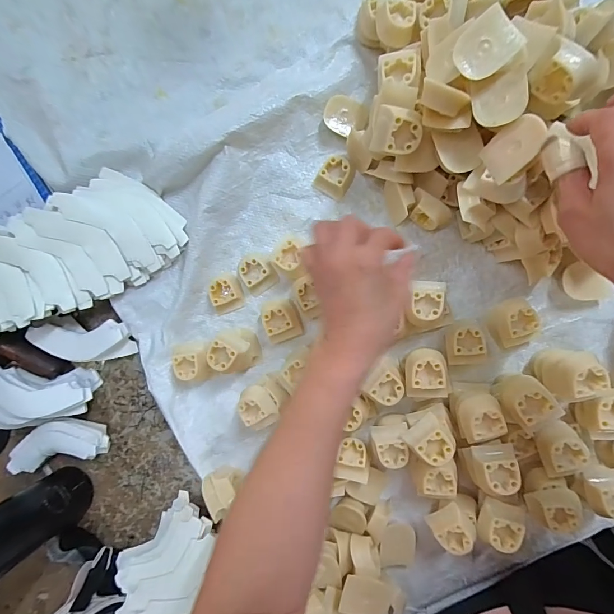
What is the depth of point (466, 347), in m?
0.352
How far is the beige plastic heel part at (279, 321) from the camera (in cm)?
39.0
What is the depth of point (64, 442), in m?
0.417
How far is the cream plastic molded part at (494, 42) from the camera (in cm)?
26.8
